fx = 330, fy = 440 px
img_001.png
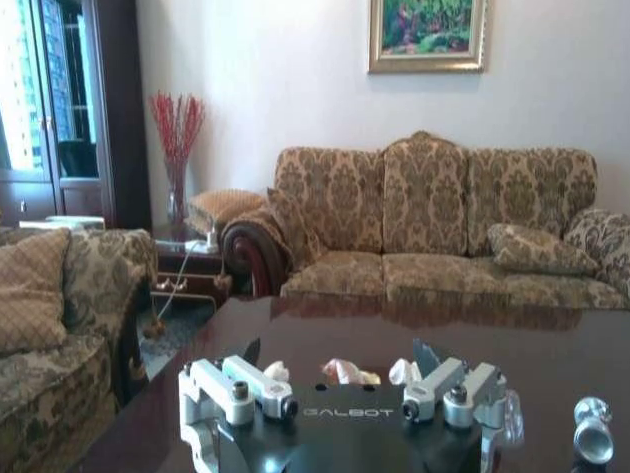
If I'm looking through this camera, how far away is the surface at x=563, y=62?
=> Looks like 2.10 m.
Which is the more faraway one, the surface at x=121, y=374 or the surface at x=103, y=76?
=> I'd go with the surface at x=103, y=76.
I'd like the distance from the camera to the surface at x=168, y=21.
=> Estimated at 2.46 m.
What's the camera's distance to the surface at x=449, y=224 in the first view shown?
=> Somewhere near 2.00 m.
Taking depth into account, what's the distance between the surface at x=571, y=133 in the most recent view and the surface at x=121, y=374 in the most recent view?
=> About 2.78 m, straight-line.
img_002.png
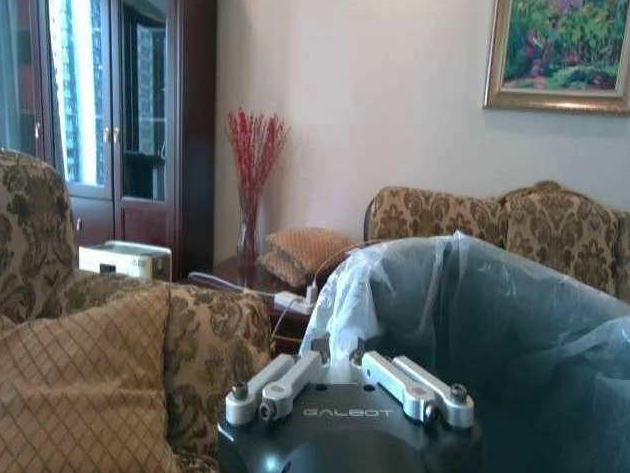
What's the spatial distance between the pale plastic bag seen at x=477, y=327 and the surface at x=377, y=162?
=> My estimate is 1.89 m.
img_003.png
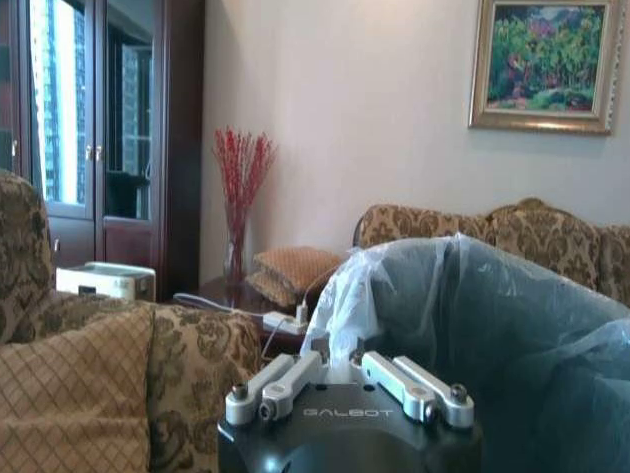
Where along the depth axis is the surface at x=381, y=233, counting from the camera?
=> 1.78 m, roughly.
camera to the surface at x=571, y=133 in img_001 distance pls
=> The depth is 2.14 m.
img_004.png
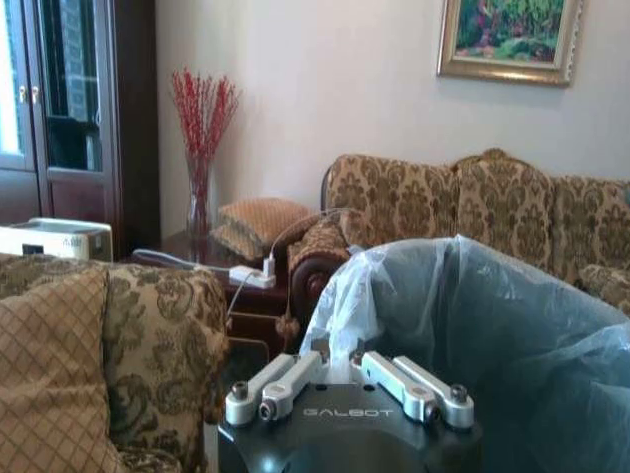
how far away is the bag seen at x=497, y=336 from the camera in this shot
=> Close to 0.25 m.
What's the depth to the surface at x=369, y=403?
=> It's about 0.13 m away.
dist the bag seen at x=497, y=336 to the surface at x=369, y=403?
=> Straight line: 0.16 m.
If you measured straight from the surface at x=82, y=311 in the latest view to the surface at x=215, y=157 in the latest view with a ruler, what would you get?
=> Roughly 1.48 m in a straight line.
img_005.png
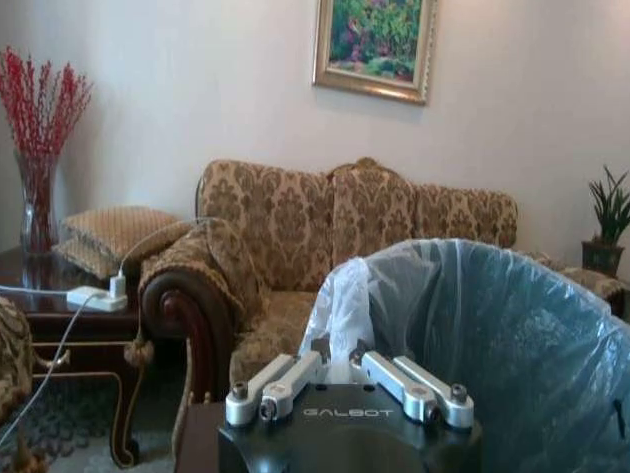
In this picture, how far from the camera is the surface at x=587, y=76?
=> 2.42 m, roughly.
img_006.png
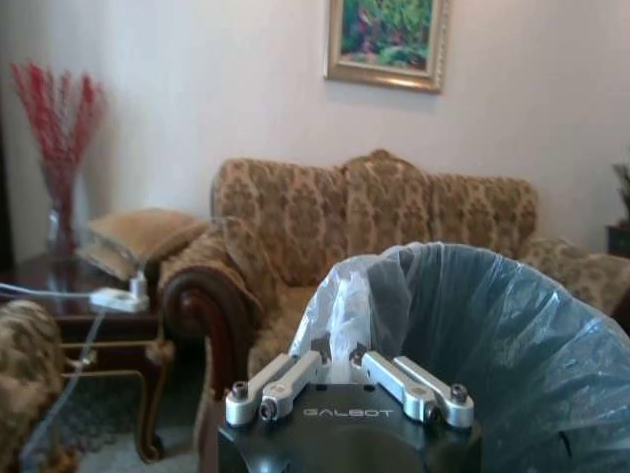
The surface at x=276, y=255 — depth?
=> 1.72 m.
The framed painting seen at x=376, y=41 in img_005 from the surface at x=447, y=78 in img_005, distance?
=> Around 0.55 m, point to point.
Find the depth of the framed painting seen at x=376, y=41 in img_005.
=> Approximately 2.06 m.
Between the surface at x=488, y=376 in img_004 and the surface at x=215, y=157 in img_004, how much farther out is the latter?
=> Estimated 1.86 m.
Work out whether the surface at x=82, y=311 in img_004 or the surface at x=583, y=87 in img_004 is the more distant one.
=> I think the surface at x=583, y=87 in img_004.
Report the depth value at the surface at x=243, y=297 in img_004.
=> 1.35 m.
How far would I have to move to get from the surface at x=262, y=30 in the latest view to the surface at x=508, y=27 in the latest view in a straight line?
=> roughly 1.65 m
